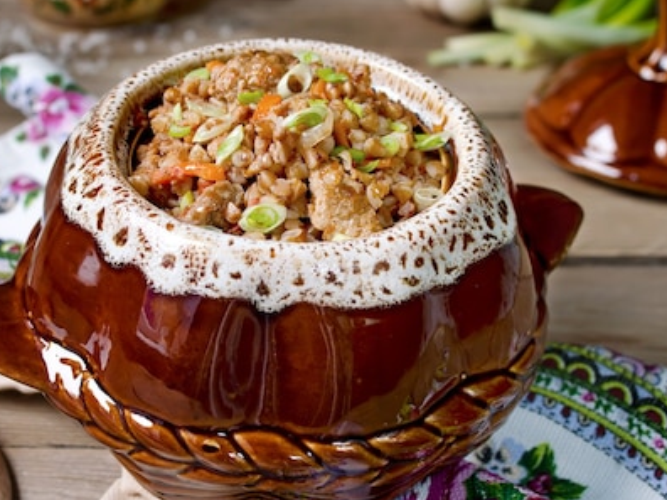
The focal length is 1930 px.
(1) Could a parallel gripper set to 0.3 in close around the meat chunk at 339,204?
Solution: no
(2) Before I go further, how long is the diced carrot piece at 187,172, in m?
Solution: Looks like 0.019 m.
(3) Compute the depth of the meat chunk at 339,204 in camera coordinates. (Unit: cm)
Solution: I'd estimate 49.0 cm.
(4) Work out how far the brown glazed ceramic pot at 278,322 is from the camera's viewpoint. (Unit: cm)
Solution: Around 47.7 cm.
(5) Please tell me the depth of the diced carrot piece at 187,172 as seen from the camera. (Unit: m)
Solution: Its depth is about 0.499 m.
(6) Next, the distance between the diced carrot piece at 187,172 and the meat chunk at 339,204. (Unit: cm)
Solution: Roughly 4.1 cm in a straight line.
